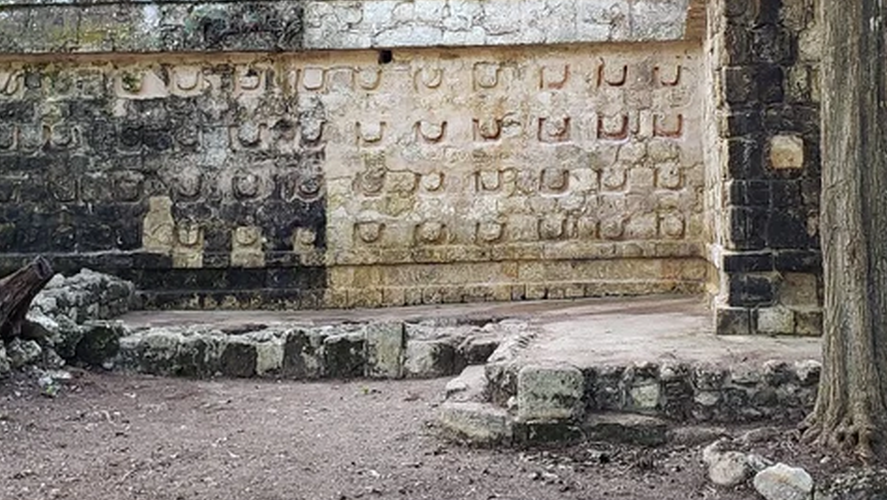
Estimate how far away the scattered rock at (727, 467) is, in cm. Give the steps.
Endpoints: (706, 470), (754, 470)
Real size ≈ 22.2 cm
Size in the image = 754 − 706 = 48 px
Focal length ≈ 1110 px
Distance from the camera = focal length × real size ÷ size in the image = 1110 × 22.2 ÷ 48 = 513.4 cm
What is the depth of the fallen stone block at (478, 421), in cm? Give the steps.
Endpoints: (435, 419), (511, 427)
Real size ≈ 39.6 cm
Size in the image = √((511 − 435)² + (427 − 419)²) = 76 px
Distance from the camera = focal length × real size ÷ size in the image = 1110 × 39.6 ÷ 76 = 578.4 cm
